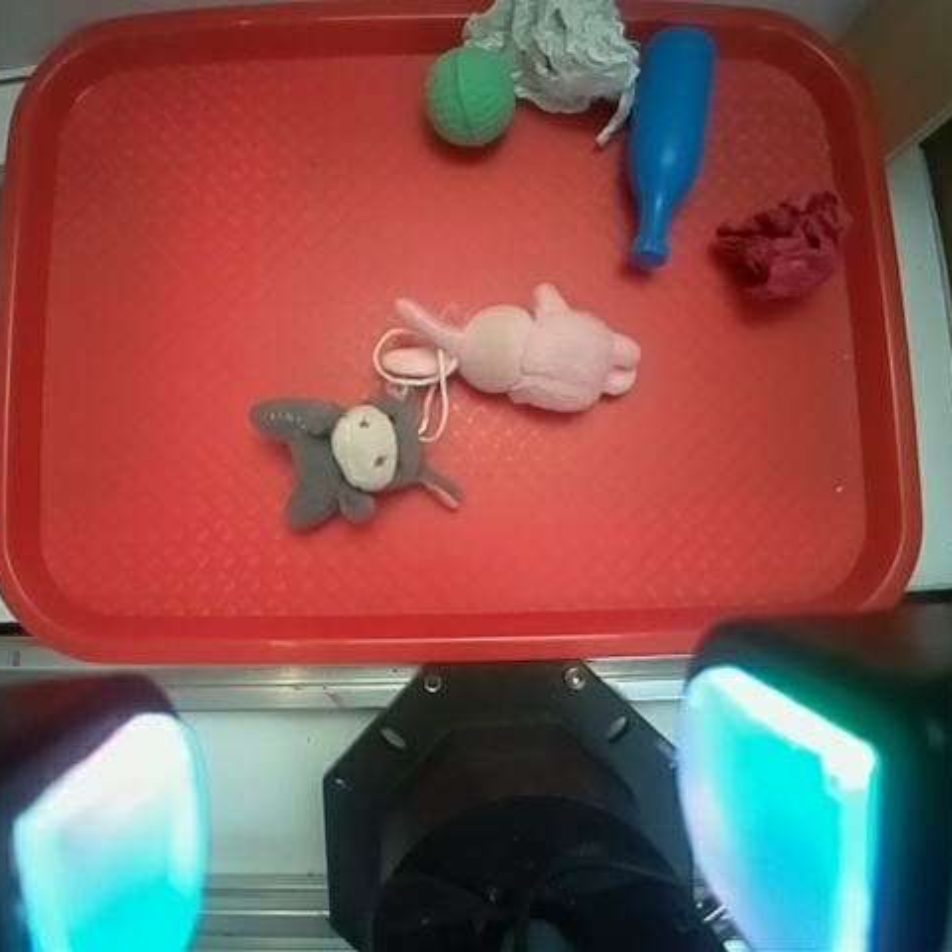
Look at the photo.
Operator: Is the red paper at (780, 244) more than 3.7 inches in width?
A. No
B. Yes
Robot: A
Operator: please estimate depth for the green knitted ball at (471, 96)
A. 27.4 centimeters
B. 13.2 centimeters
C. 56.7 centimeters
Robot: A
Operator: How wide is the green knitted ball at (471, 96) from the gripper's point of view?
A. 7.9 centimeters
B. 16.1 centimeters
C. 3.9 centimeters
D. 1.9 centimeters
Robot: C
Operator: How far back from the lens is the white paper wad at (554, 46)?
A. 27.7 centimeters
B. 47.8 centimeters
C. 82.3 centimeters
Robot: A
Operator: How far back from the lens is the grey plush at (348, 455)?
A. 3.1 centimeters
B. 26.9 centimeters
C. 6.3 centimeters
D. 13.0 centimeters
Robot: B
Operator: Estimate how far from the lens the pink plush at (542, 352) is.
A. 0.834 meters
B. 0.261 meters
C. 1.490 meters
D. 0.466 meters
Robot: B
